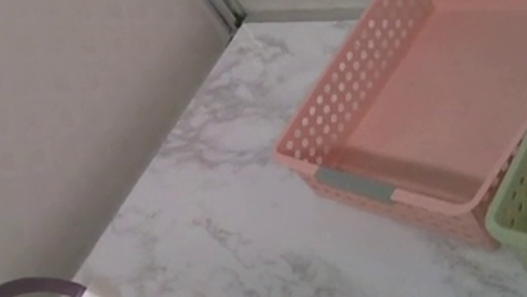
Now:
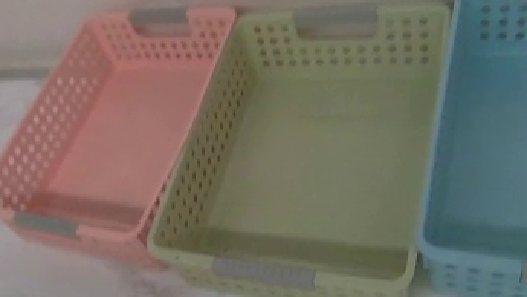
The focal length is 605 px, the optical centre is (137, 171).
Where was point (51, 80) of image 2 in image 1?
[361, 22]
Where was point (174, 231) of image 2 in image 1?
[519, 210]
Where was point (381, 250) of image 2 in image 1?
out of view
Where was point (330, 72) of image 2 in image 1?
out of view
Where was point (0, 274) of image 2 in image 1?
[290, 229]
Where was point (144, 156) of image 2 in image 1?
[471, 114]
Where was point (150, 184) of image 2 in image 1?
[478, 148]
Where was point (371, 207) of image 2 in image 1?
out of view
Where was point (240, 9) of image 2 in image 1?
out of view
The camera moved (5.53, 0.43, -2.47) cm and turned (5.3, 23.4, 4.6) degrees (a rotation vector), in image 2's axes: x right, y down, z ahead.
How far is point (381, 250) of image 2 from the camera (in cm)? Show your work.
In image 1: out of view, so can't triangulate
Estimated depth ≈ 51.1 cm
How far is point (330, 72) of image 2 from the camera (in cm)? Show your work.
In image 1: out of view, so can't triangulate
Estimated depth ≈ 64.2 cm
